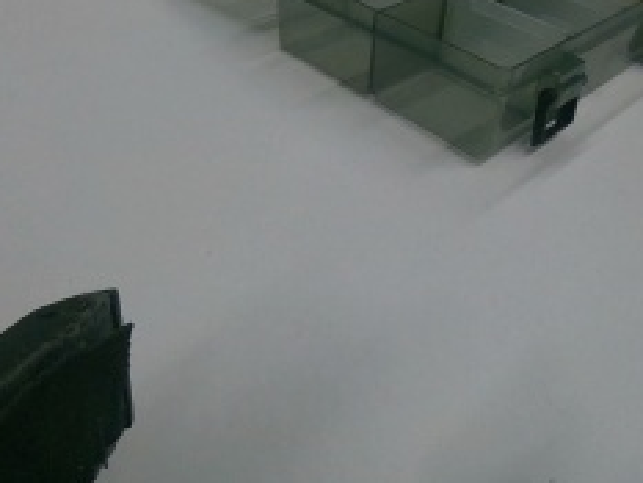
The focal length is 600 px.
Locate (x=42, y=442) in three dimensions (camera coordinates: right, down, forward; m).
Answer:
(-0.031, 0.022, 0.067)

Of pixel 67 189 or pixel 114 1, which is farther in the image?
pixel 114 1

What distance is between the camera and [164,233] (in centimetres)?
21.3

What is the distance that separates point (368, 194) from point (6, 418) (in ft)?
0.590

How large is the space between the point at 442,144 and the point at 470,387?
0.392 feet

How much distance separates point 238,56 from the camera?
11.80 inches

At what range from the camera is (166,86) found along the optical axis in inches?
10.99

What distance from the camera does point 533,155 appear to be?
0.252 meters

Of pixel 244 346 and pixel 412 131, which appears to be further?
pixel 412 131

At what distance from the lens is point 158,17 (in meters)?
0.325

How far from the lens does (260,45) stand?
308 millimetres

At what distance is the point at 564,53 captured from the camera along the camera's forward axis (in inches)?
9.25

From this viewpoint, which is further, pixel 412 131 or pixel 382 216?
pixel 412 131

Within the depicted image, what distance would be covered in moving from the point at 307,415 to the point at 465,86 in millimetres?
141

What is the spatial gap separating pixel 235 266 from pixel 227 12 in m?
0.185

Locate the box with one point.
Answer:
[470,37]

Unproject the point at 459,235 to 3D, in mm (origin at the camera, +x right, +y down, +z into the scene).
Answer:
(50, -2, 216)

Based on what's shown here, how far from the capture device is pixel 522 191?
23.5 centimetres
